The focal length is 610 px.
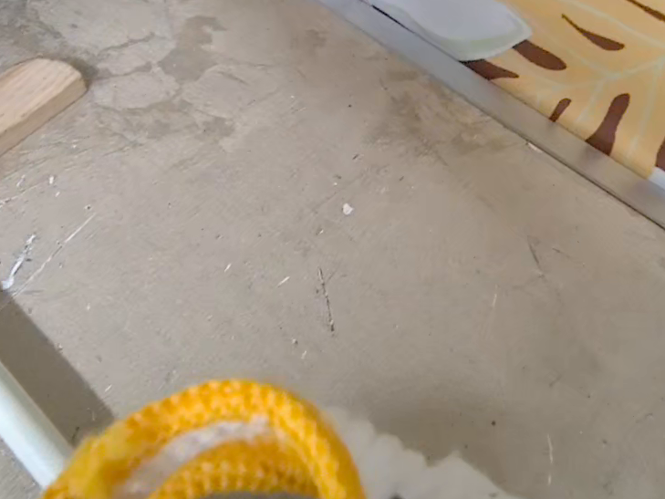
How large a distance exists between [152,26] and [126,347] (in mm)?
175

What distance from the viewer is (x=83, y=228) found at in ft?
0.960

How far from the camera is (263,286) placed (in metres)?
0.287

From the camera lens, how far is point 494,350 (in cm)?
28.1

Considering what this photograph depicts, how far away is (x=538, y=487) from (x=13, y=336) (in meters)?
0.228

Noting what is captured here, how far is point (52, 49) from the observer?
1.101 ft

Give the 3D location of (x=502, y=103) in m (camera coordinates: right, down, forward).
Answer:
(0.103, -0.083, 0.361)

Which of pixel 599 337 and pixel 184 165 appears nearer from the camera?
pixel 599 337

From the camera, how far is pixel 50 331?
27.2cm

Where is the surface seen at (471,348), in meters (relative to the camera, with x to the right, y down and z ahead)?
(0.064, 0.040, 0.281)

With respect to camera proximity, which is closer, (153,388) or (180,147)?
(153,388)

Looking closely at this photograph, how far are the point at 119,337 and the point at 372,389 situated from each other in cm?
11.1

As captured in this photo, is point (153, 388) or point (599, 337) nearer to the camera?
point (153, 388)

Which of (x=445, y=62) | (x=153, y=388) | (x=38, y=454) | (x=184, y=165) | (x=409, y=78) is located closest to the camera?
(x=38, y=454)

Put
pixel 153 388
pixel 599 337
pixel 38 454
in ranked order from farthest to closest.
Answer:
1. pixel 599 337
2. pixel 153 388
3. pixel 38 454

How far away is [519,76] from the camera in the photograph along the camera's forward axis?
1.177 feet

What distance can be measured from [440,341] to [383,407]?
0.038 m

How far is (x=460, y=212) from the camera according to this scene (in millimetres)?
310

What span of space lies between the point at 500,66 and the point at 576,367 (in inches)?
6.88

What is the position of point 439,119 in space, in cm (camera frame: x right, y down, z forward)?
(6.0, -6.8, 33.4)

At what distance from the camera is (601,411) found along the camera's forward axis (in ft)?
0.898

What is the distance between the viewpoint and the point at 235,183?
308 mm

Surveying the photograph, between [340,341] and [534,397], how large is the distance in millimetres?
88
